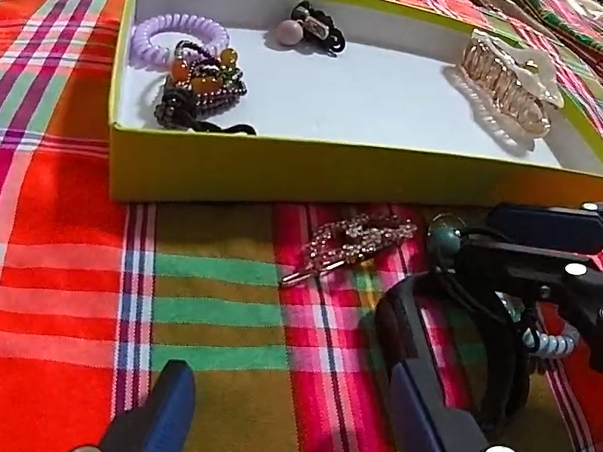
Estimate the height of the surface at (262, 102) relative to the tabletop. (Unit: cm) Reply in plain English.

Its height is 0.0 cm.

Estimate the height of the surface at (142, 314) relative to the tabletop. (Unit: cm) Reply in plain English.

Its height is 0.0 cm.

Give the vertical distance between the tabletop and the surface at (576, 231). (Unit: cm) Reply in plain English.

Its height is 3.5 cm.

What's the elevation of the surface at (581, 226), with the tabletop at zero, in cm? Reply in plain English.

It's 3.8 cm up.

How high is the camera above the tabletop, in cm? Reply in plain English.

It's 12.5 cm up.

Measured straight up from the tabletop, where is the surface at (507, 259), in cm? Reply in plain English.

It's 2.9 cm up.

